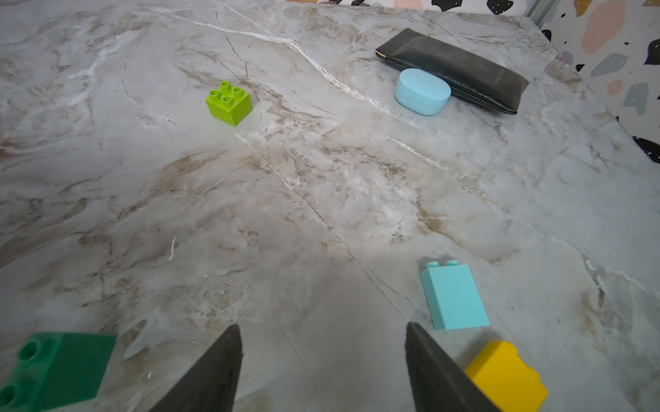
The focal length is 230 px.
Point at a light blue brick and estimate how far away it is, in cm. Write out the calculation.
Position in the image: (453, 298)
Endpoints: (427, 302), (477, 289)
Apparent size = √((477 − 427)² + (302 − 289)²) = 52 px
Physical size ≈ 3.6 cm
Distance from the camera = focal length × physical size ÷ apparent size = 230 × 3.6 ÷ 52 = 15.9 cm
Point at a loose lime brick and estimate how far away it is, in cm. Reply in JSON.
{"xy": [228, 101], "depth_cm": 22.6}
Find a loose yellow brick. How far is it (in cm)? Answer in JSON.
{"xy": [505, 378], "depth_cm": 14.1}
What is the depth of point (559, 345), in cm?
16.6
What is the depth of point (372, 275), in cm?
18.0
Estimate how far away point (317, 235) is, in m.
0.192
